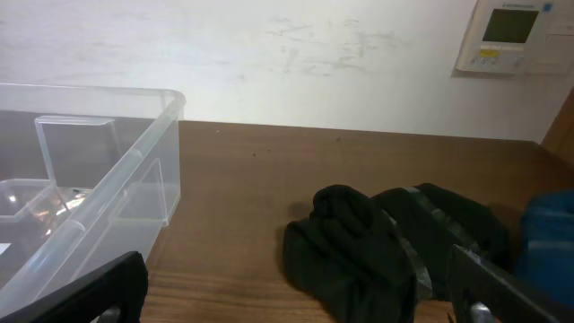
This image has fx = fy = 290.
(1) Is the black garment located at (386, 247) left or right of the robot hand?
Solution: right
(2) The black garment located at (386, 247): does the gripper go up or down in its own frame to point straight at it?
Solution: down
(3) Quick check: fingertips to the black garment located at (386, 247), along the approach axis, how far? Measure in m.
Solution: about 0.131m
